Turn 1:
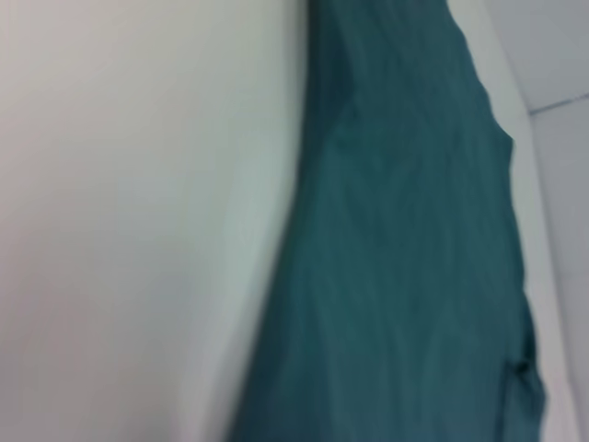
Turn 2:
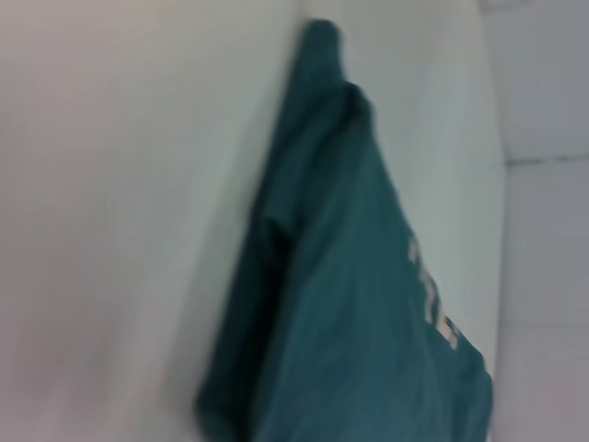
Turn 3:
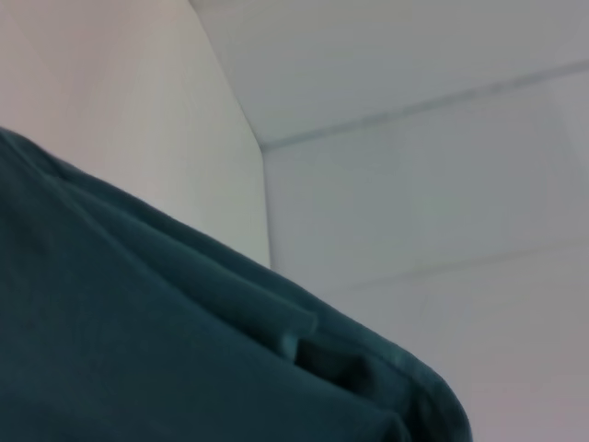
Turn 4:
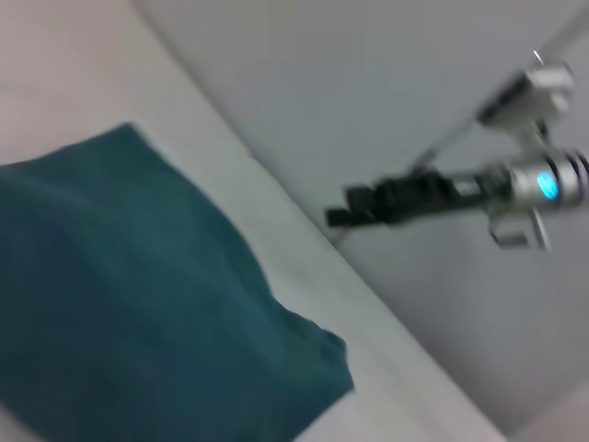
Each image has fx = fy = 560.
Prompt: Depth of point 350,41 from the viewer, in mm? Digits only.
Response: 816

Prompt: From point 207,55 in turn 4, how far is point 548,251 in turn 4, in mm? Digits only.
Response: 588

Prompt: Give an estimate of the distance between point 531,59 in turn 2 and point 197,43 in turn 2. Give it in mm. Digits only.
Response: 934

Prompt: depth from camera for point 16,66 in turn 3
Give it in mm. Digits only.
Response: 426

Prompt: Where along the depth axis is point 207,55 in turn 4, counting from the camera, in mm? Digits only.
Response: 914

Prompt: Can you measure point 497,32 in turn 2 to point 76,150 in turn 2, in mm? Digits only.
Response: 970

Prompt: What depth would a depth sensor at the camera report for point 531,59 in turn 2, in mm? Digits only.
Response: 1007

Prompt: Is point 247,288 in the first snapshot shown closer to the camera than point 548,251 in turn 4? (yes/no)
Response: Yes.

